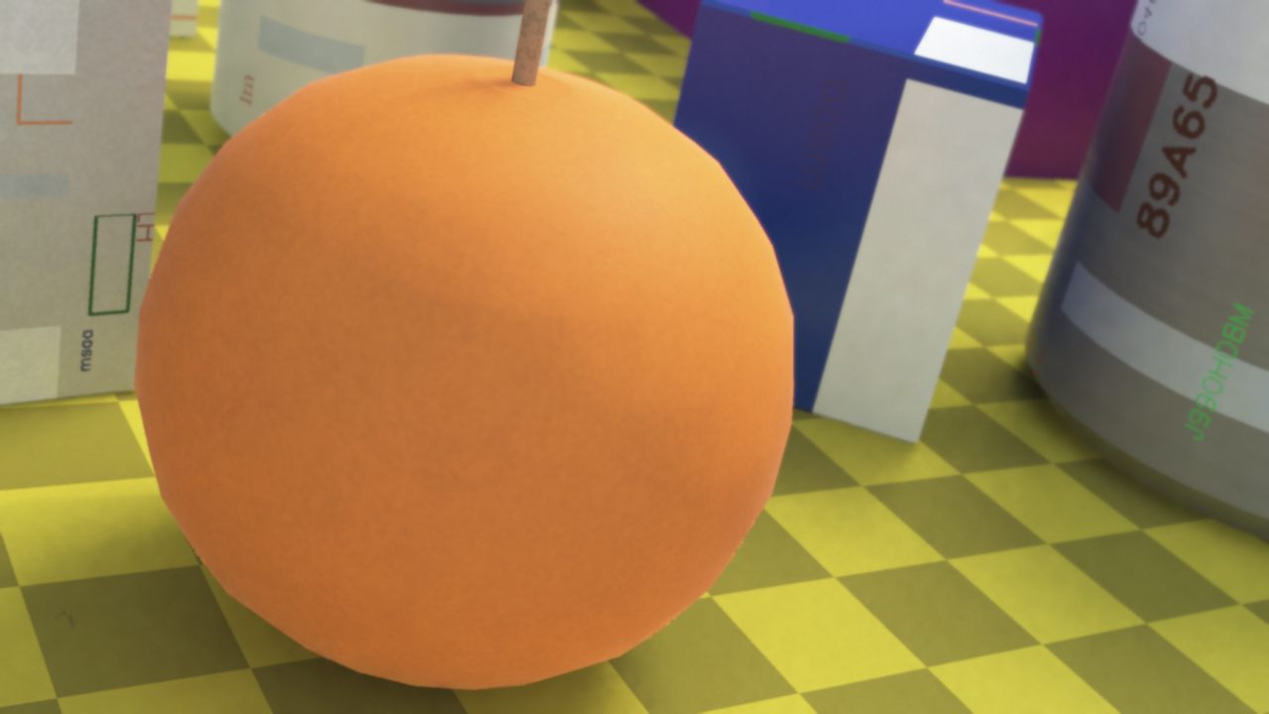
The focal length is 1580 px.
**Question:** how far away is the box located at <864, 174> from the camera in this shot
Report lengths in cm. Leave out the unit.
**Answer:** 23.4

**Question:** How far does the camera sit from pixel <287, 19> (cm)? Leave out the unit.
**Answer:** 27.9

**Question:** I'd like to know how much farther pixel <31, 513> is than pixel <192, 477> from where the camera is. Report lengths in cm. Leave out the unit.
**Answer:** 3.8

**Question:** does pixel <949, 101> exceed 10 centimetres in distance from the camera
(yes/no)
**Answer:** yes

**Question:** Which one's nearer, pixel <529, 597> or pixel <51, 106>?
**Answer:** pixel <529, 597>

